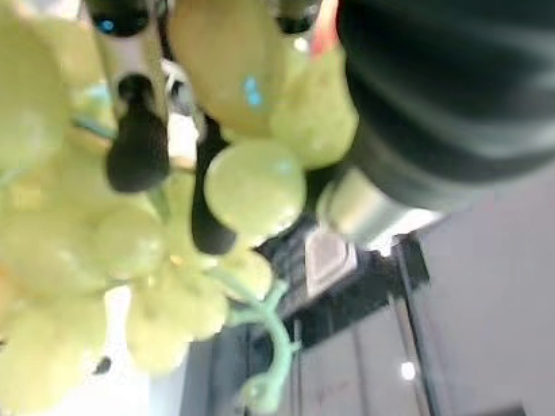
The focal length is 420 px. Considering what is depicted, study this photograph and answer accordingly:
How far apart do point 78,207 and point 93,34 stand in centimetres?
4.7

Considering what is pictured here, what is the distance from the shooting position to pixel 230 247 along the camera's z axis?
4.61 inches

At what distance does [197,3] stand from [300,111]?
1.31 inches

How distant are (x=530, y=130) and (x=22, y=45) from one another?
0.313 ft

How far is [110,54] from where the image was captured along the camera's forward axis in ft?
0.352

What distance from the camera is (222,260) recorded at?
5.46 inches

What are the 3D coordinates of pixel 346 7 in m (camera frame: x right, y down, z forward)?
(0.010, -0.029, 0.064)

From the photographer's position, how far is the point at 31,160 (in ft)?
0.308

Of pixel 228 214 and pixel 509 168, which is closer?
pixel 509 168

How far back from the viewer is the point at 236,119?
4.03 inches

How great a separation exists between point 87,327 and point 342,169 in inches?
3.31

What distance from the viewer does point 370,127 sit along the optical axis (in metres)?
0.072

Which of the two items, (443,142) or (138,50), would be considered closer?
(443,142)

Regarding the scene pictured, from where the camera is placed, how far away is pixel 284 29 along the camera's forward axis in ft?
0.336

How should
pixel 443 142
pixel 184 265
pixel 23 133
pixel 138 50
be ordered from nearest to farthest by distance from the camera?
pixel 443 142, pixel 23 133, pixel 138 50, pixel 184 265

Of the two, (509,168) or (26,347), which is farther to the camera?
(26,347)

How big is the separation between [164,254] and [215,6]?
7.2 cm

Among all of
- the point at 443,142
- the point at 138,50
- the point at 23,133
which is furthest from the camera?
the point at 138,50

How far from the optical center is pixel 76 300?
0.386 feet

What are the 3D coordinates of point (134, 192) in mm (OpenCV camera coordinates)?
(-37, -4, 106)

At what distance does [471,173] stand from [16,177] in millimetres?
107

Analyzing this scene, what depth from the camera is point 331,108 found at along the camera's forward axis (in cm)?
10.2

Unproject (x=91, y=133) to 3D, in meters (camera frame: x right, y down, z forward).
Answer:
(-0.053, -0.021, 0.118)
